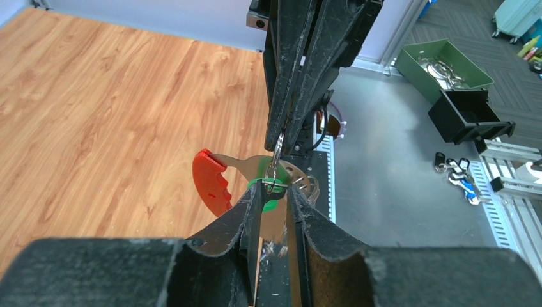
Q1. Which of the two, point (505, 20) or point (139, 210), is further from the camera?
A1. point (505, 20)

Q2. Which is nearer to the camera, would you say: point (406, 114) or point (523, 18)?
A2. point (406, 114)

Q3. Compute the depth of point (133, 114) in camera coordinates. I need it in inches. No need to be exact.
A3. 23

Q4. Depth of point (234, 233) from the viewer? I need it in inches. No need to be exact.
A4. 3

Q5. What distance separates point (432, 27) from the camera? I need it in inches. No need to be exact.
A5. 111

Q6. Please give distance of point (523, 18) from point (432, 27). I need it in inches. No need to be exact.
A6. 35

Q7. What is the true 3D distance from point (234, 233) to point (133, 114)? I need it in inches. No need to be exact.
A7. 24

